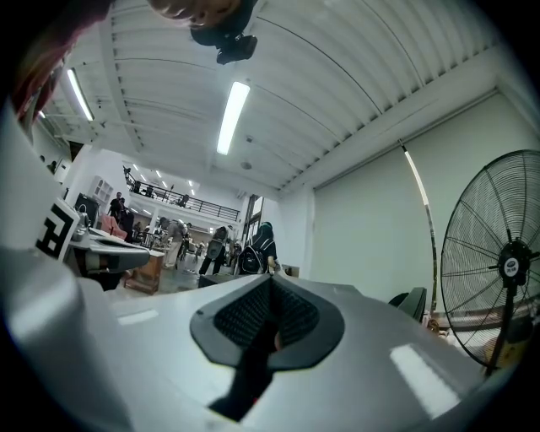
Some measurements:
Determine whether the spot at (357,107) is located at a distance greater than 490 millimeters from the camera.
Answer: yes
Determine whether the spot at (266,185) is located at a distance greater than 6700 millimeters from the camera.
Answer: no
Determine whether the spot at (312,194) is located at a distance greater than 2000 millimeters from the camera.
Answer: yes
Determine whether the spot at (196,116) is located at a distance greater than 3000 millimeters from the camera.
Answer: no
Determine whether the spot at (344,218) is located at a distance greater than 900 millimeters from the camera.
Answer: yes
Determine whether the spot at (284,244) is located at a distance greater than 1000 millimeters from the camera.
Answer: yes
